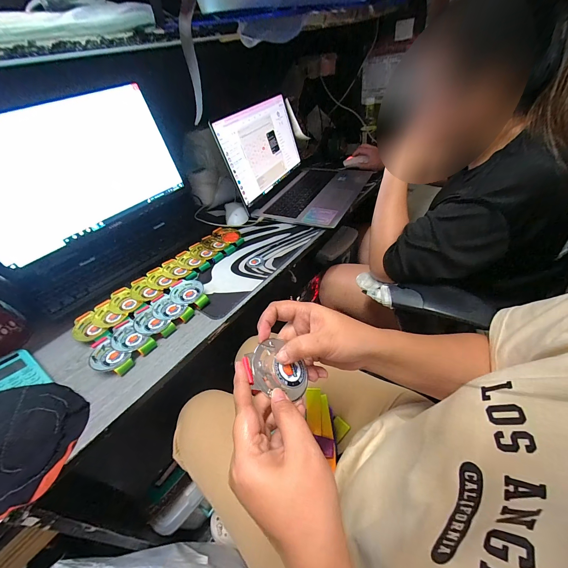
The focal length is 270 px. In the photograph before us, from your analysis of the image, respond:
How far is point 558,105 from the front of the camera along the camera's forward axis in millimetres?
423

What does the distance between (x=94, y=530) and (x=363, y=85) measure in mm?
1285

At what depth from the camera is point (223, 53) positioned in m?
0.862

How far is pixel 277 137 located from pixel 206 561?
1.038 m

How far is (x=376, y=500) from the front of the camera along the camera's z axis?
284 millimetres

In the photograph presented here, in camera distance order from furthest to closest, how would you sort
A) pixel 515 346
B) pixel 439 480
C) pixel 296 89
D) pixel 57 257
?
pixel 296 89, pixel 57 257, pixel 515 346, pixel 439 480

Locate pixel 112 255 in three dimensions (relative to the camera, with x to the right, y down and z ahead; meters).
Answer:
(-0.404, -0.068, 0.637)

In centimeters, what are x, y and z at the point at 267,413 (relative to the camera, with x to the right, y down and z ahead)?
(-1.5, 11.8, 24.8)

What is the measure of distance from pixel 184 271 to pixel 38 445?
349 millimetres

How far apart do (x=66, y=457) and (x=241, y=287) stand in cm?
35.2

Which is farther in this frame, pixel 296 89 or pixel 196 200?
pixel 296 89

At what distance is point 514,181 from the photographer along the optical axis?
0.414 m

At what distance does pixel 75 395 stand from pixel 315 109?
1.111 meters

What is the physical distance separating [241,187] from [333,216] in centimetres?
25.9

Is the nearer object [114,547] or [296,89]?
[114,547]

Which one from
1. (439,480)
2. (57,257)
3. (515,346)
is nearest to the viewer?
(439,480)

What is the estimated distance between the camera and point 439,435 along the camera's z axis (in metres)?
0.244

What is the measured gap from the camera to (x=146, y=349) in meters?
0.447

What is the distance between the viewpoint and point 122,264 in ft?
2.039

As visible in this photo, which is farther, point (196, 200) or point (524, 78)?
point (196, 200)

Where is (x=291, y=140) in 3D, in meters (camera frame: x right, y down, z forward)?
(0.026, -0.491, 0.925)

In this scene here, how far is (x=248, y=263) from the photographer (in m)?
0.604

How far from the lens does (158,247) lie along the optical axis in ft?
2.207
